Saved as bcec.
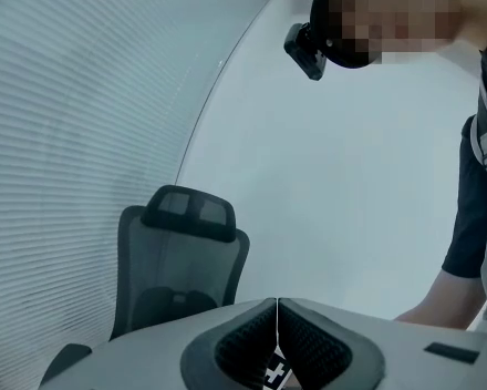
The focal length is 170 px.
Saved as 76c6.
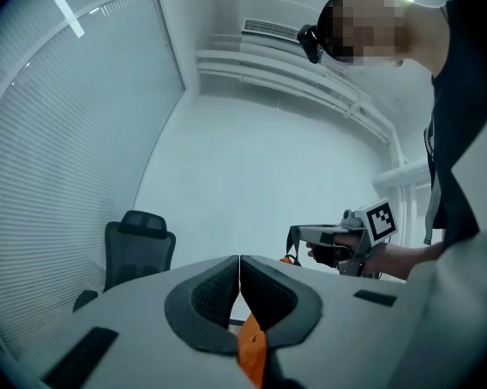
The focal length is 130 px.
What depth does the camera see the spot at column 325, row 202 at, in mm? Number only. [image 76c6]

1423

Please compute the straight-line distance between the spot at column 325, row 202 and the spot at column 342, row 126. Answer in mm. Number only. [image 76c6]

1539

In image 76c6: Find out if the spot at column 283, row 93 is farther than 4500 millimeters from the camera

no

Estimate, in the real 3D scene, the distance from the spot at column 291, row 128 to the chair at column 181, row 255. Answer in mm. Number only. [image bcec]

874

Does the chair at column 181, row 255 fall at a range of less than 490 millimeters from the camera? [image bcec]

no

